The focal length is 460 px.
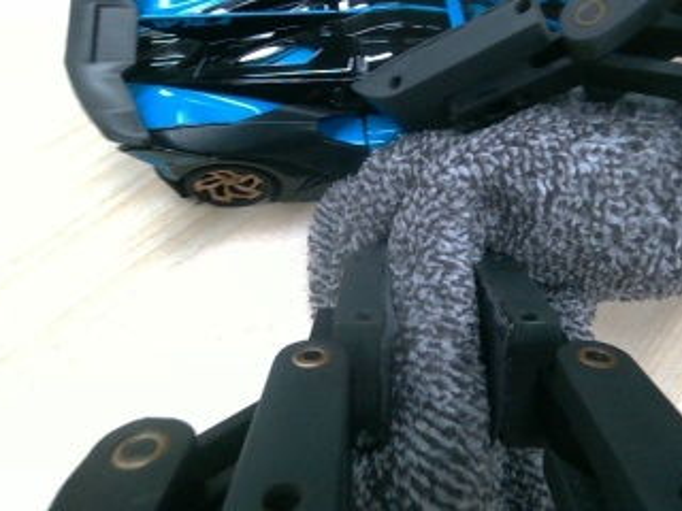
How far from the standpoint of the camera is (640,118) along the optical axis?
70mm

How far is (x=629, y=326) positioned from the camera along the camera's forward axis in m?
0.12

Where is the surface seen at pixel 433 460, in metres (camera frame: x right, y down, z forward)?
(0.014, 0.030, 0.067)

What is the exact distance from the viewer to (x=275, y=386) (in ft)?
0.20

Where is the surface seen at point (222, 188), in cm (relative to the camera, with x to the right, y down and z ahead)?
(-2.9, -1.7, 11.9)

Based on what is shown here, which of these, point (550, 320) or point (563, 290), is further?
point (563, 290)

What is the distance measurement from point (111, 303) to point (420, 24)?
0.10m

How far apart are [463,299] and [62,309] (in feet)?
0.33

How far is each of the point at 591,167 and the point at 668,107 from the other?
0.02 meters

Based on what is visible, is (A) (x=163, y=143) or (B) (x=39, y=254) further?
(B) (x=39, y=254)

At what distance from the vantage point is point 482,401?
70 millimetres

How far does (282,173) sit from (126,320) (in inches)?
2.09

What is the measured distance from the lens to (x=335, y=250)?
0.10m

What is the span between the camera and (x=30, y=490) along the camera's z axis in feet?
0.35

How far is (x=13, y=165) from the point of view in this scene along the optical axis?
13.3 cm

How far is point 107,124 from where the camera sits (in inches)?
3.95

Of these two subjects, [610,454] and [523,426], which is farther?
[523,426]

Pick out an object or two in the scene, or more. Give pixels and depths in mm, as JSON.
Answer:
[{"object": "car", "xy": [250, 118], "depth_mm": 109}, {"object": "grey terry cloth", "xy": [570, 213], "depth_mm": 73}]
